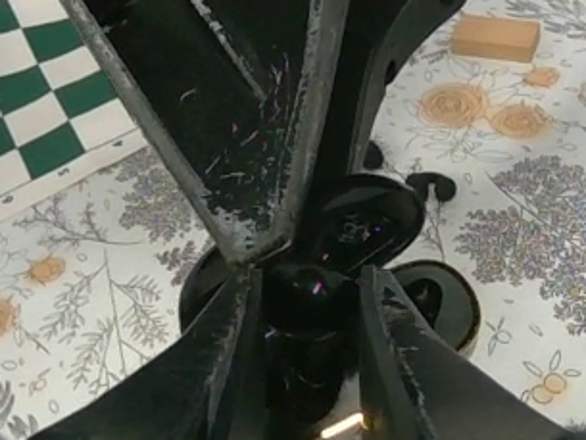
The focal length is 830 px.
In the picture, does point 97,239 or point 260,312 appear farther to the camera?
point 97,239

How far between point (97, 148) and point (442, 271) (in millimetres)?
388

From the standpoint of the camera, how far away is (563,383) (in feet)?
1.175

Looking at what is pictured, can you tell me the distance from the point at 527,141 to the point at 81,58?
31.7 centimetres

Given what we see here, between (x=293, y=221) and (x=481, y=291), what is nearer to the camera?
(x=293, y=221)

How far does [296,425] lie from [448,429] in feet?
0.261

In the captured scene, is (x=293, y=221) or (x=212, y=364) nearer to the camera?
(x=212, y=364)

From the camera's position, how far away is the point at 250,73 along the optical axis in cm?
16.9

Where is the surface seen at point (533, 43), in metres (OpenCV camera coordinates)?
(0.144, -0.106, 0.491)

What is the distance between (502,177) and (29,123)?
1.010 feet

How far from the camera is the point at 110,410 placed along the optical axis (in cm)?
8.7

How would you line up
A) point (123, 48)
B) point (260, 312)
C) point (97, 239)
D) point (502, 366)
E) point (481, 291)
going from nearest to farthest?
point (260, 312) → point (123, 48) → point (502, 366) → point (481, 291) → point (97, 239)

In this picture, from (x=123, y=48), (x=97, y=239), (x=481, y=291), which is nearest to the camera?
(x=123, y=48)

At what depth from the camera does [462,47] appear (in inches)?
20.05

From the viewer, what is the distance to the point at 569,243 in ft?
1.324

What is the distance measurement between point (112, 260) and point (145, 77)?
0.975 ft

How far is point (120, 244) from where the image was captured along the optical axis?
46.5 cm

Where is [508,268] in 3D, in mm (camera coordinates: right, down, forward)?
(105, 23, 402)

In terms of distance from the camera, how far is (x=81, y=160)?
1.691ft

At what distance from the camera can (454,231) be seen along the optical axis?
42.3 cm

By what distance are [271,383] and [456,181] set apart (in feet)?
1.015

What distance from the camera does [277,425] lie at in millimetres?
153

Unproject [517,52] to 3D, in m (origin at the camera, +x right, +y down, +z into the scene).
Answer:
(0.135, -0.101, 0.493)
